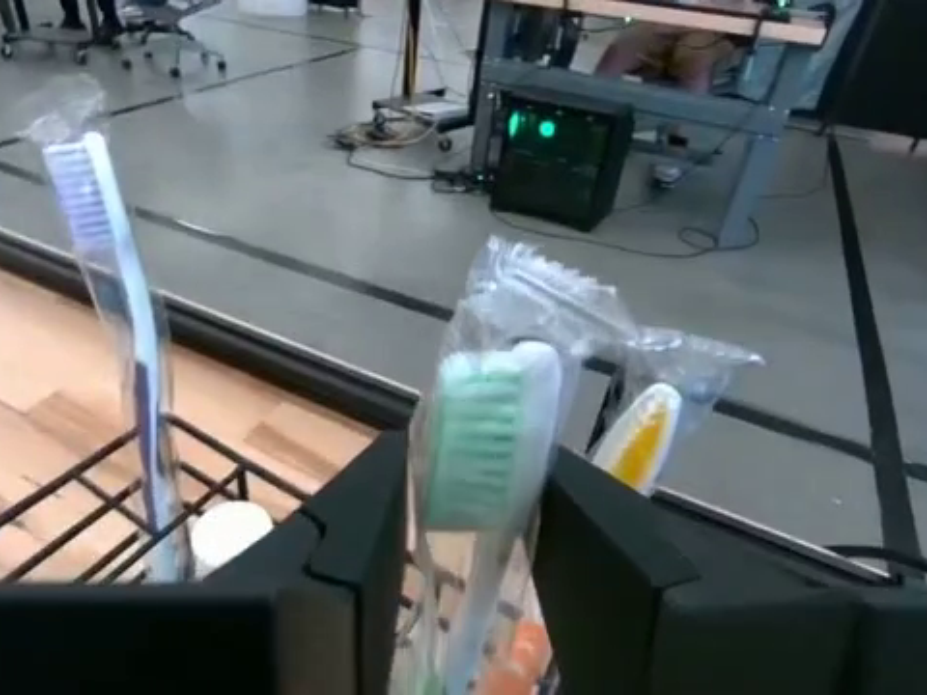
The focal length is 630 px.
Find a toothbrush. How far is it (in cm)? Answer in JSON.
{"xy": [632, 450], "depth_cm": 13.0}
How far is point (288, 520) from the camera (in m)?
0.073
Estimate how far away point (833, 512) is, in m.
1.482
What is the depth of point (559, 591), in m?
0.084
